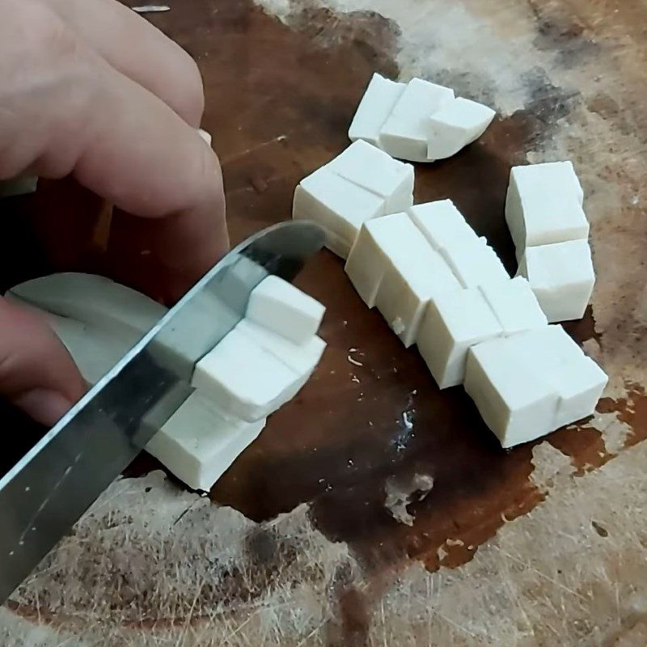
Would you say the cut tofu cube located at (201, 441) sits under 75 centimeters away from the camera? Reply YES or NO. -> YES
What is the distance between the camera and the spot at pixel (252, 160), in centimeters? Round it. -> 43
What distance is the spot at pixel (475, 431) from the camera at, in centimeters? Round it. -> 38
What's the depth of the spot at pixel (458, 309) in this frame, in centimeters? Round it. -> 38
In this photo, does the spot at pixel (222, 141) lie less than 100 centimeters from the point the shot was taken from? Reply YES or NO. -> YES
